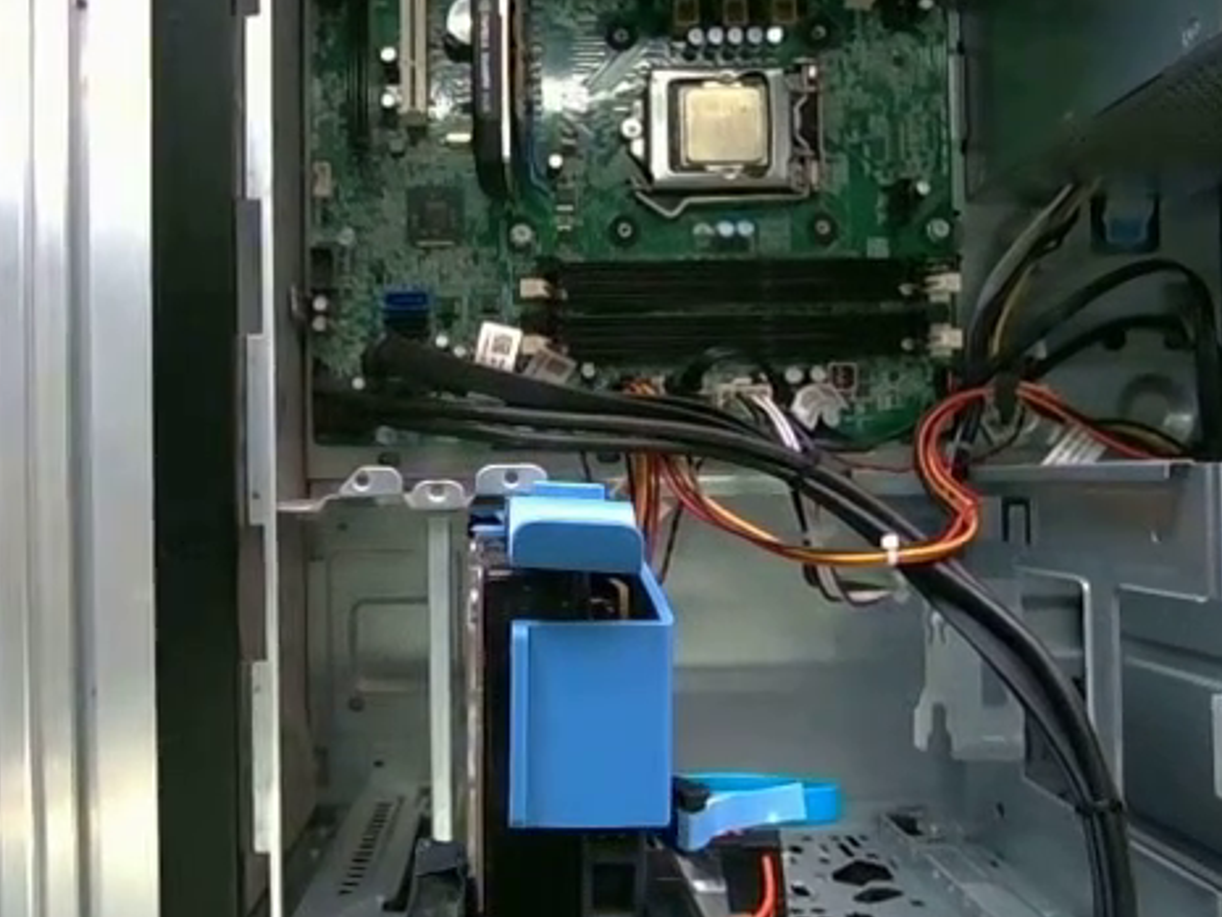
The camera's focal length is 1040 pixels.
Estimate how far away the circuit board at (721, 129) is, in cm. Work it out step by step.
Real size ≈ 24.1 cm
Edge pixels: (312, 127), (951, 131)
Size in the image = √((951 − 312)² + (131 − 127)²) = 639 px
Distance from the camera = focal length × real size ÷ size in the image = 1040 × 24.1 ÷ 639 = 39.2 cm
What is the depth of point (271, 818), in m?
0.241
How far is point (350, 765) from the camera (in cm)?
40.1
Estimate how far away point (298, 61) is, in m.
0.392
